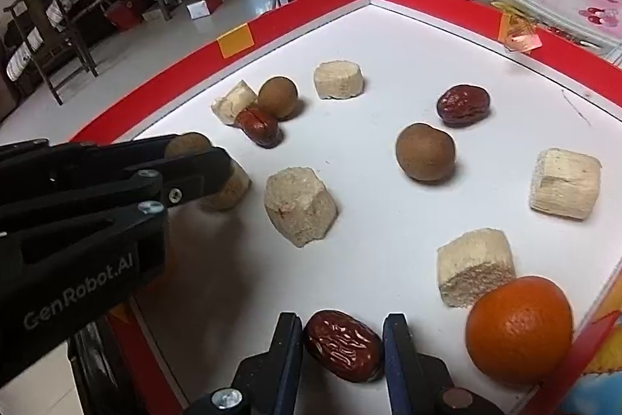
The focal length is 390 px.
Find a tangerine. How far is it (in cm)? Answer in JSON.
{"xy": [521, 329], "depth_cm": 9.6}
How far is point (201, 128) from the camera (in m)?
0.217
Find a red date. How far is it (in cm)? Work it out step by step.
Pixel: (345, 344)
Edges: (329, 371), (362, 322)
Size in pixels = sqrt((362 - 329)**2 + (371 - 322)**2) = 59 px
Actual size ~ 1.9 cm
Depth = focal length * actual size / size in pixels = 390 * 1.9 / 59 = 12.6 cm
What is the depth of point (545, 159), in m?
0.137
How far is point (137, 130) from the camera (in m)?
0.227
